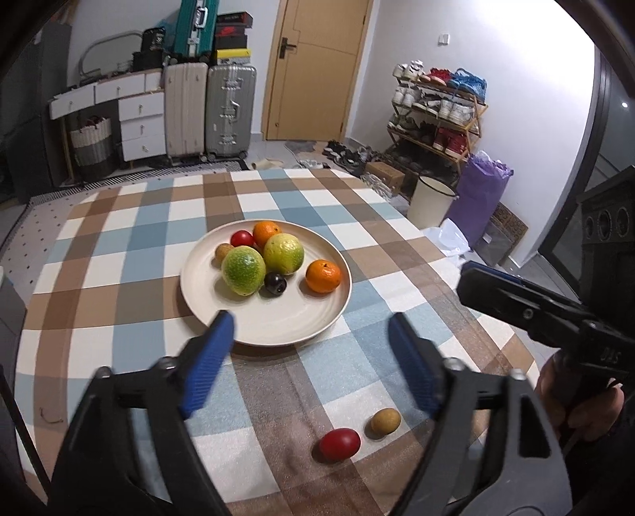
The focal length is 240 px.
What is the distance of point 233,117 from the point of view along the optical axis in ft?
4.87

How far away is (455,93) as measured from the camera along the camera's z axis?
104.4 centimetres

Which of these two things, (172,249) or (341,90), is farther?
(341,90)

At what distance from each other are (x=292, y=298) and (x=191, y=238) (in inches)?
7.04

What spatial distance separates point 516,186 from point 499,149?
0.828 feet

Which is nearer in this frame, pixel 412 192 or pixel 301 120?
pixel 412 192

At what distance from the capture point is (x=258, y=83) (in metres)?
1.80

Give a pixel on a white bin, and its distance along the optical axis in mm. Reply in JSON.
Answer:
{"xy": [430, 200], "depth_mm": 1197}

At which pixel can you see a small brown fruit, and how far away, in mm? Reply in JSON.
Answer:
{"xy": [385, 421], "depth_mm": 161}

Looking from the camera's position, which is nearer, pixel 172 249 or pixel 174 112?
pixel 172 249

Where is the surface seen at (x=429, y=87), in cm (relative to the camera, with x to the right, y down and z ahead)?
(80.8, -109.7, 125.4)

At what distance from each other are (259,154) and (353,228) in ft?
5.57

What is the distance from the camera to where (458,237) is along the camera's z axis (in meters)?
1.22

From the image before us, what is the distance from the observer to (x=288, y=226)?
34.9cm

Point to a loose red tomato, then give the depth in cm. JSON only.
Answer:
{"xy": [339, 444], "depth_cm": 14.0}

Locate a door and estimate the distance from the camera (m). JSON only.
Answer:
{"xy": [314, 67], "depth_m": 1.865}

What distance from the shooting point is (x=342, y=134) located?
2.50m

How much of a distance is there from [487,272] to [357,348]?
0.578 ft

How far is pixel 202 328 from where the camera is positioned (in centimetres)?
22.6

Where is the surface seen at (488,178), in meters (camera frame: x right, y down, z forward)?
(0.945, -0.371, 1.009)

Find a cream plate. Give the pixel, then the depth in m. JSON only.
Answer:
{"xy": [277, 321], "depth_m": 0.249}

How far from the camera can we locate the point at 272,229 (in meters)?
0.32

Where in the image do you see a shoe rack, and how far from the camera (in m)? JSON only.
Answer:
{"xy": [436, 110], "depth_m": 1.204}
